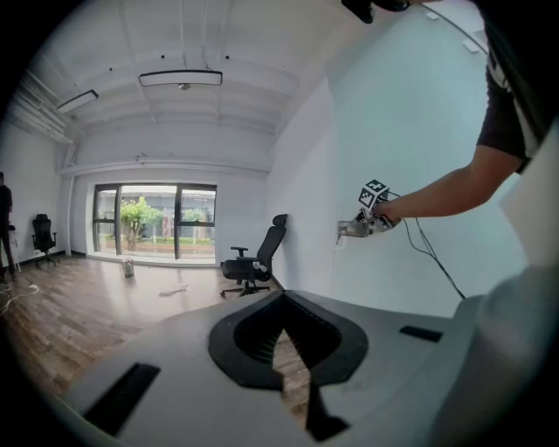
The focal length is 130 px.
From the viewpoint of this photo, point (x=229, y=252) is 275 centimetres away.
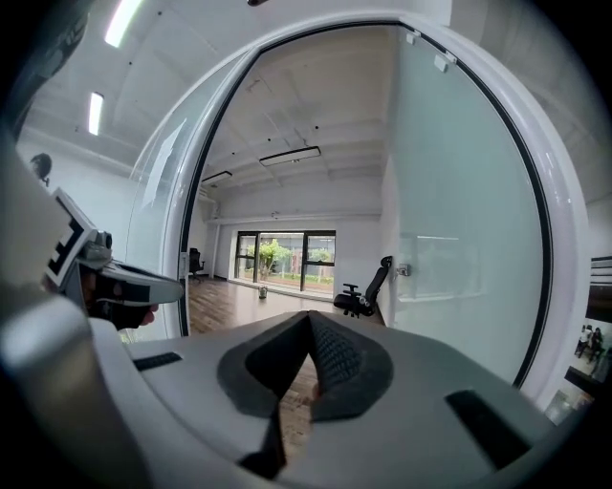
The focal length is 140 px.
From the viewpoint of this photo, point (x=336, y=288) is 342 centimetres away.
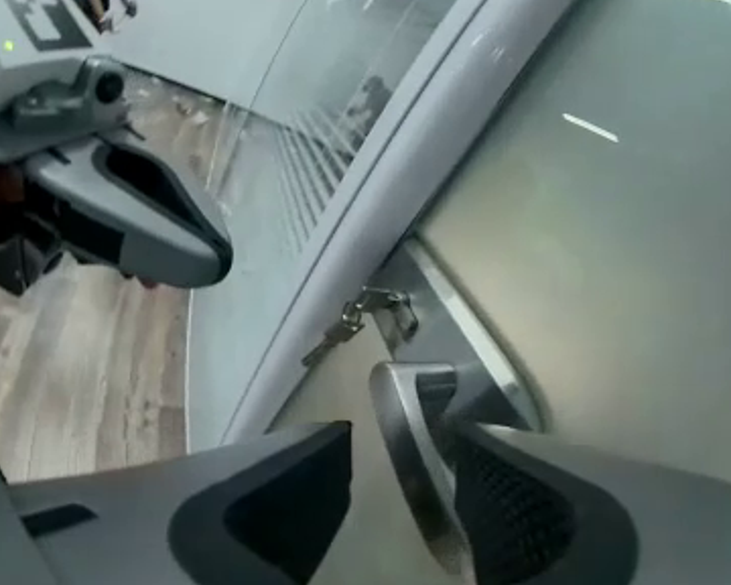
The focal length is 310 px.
From the viewpoint of this photo, point (x=624, y=386) is 12 centimetres away.
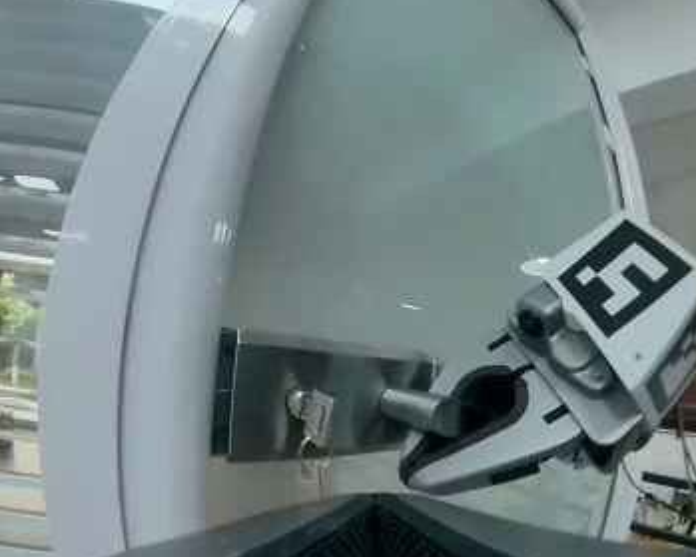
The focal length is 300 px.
From the viewpoint of this photo, point (x=593, y=354) is 13 centimetres away.
